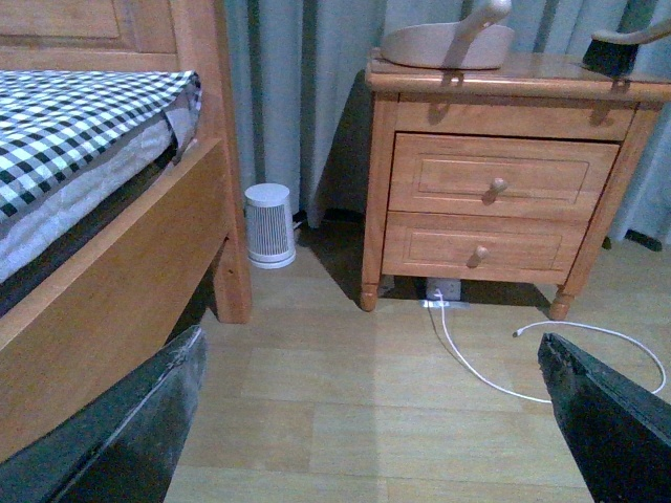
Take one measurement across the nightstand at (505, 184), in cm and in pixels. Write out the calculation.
Actual span ≈ 46.2 cm
Opposite edges: (369, 179), (625, 190)
Apparent span = √((625 − 369)² + (190 − 179)²) = 256 px
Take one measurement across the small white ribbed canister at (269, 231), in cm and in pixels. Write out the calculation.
Actual span ≈ 22.4 cm
Opposite edges: (266, 183), (273, 269)
Apparent span = √((273 − 266)² + (269 − 183)²) = 86 px
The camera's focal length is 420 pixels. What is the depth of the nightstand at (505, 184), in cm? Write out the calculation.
Distance from the camera = focal length × actual span ÷ apparent span = 420 × 46.2 ÷ 256 = 75.8 cm
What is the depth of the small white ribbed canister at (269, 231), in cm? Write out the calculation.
Distance from the camera = focal length × actual span ÷ apparent span = 420 × 22.4 ÷ 86 = 109.4 cm
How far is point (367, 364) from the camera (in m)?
0.828
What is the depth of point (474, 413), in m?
0.732
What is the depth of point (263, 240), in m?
1.067
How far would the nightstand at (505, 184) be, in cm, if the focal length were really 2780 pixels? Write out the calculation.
Distance from the camera = focal length × actual span ÷ apparent span = 2780 × 46.2 ÷ 256 = 501.7 cm
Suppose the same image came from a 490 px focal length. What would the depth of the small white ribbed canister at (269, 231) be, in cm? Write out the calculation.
Distance from the camera = focal length × actual span ÷ apparent span = 490 × 22.4 ÷ 86 = 127.6 cm
